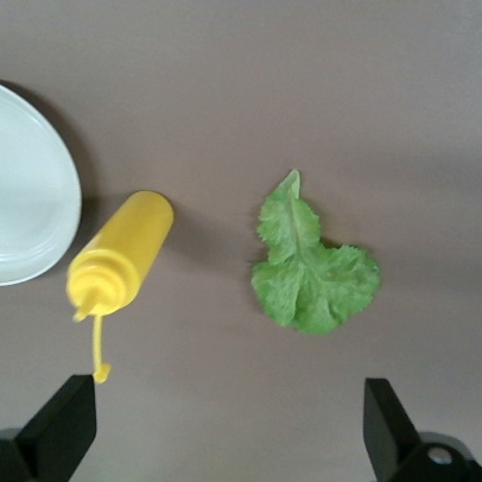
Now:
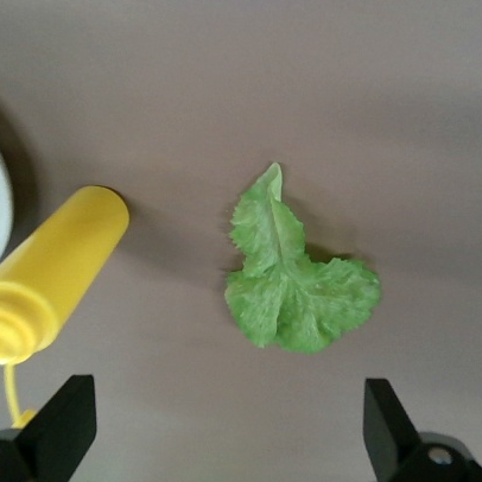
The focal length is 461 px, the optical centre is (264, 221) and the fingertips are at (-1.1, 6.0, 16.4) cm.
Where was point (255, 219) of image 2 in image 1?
[278, 216]
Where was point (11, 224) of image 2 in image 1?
[77, 223]
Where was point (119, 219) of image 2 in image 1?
[166, 216]
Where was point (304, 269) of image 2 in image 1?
[318, 255]
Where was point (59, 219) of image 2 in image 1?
[121, 214]
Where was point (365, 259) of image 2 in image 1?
[367, 249]
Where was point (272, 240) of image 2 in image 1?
[291, 234]
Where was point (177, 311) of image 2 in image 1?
[209, 300]
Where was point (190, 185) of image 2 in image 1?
[225, 190]
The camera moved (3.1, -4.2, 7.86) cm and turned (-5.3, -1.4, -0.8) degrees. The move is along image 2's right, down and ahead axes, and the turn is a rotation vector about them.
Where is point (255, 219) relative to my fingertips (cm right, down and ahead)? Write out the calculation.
Match in image 1: (278, 216)
Lens distortion: small
Corrected for the turn = (278, 216) rotated by (5.3, 1.4, 0.8) degrees = (290, 173)
Shift in y = 173 - 219 = -46 px
Pixels from centre = 173 - 221 = -48 px
Depth = (focal length × move down - pixels from centre × move ahead) / shift = (461 × (-4.2) - (-48) × 7.86) / (-46) = (-1936.2 - (-377.28)) / (-46) = -1558.92 / (-46) = 33.9 cm
Right of the camera = (x - centre x) × depth / focal length = (255 - 264) × 33.9 / 461 = -0.7 cm
Down from the camera = (y - centre y) × depth / focal length = (219 - 221) × 33.9 / 461 = -0.1 cm
Offset = (right, down, depth) - fingertips = (-0.7, -0.1, 33.9) - (-1.1, 6.0, 16.4) = (0.4, -6.1, 17.5) cm
Between the fingers? no
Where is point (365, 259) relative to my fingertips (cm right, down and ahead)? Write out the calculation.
Match in image 1: (367, 249)
Lens distortion: small
Corrected for the turn = (367, 249) rotated by (5.3, 1.4, 0.8) degrees = (379, 208)
Shift in y = 208 - 259 = -51 px
Pixels from centre = 208 - 221 = -13 px
Depth = (focal length × move down - pixels from centre × move ahead) / shift = (461 × (-4.2) - (-13) × 7.86) / (-51) = (-1936.2 - (-102.18)) / (-51) = -1834.02 / (-51) = 36.0 cm
Right of the camera = (x - centre x) × depth / focal length = (365 - 264) × 36.0 / 461 = 7.9 cm
Down from the camera = (y - centre y) × depth / focal length = (259 - 221) × 36.0 / 461 = 3.0 cm
Offset = (right, down, depth) - fingertips = (7.9, 3.0, 36.0) - (-1.1, 6.0, 16.4) = (9.0, -3.0, 19.6) cm
Between the fingers? no
